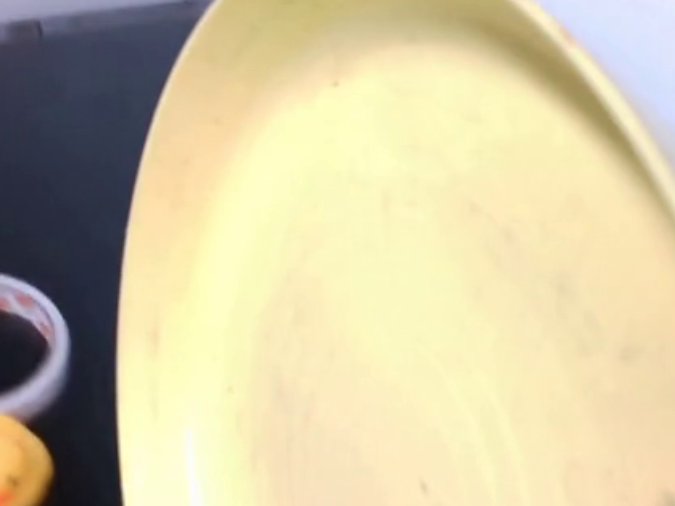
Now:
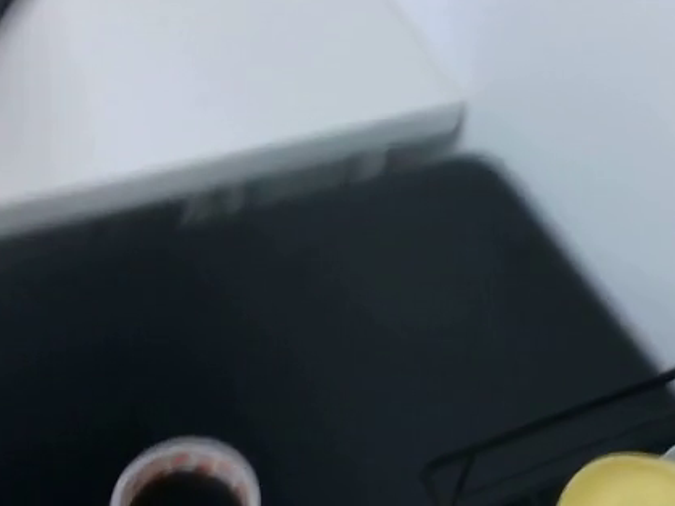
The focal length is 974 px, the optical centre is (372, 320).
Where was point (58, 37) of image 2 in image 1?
out of view
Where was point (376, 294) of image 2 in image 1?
hidden
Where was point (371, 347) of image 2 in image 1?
hidden
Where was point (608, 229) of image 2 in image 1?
hidden
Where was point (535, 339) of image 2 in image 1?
hidden
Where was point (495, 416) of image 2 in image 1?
hidden
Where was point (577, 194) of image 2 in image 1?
hidden
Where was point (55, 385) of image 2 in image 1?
out of view
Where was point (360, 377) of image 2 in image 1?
hidden
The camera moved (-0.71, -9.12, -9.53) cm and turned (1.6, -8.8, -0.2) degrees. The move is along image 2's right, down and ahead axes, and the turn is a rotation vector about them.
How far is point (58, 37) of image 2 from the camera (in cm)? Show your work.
Match in image 1: out of view, so can't triangulate
Depth ≈ 88.5 cm
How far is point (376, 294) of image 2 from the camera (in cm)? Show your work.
Match in image 1: hidden, so can't triangulate
Depth ≈ 74.4 cm
